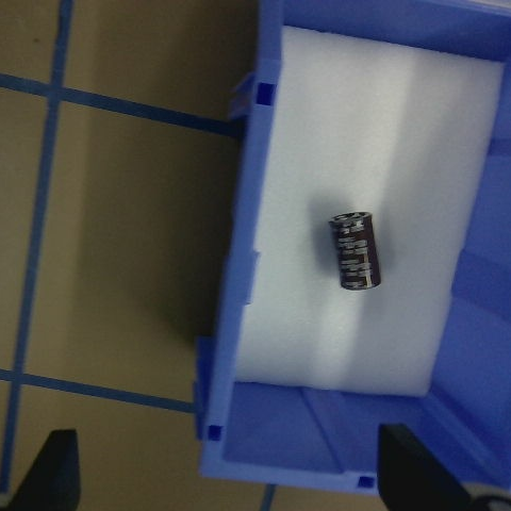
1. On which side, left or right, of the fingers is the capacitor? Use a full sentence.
The side of the gripper that the capacitor is on is the right.
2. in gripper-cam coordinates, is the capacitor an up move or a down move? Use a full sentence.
Going by the hand-eye camera, the hand must shift toward the capacitor up.
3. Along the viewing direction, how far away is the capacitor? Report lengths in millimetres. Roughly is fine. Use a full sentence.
The capacitor is at a depth of 366 mm.
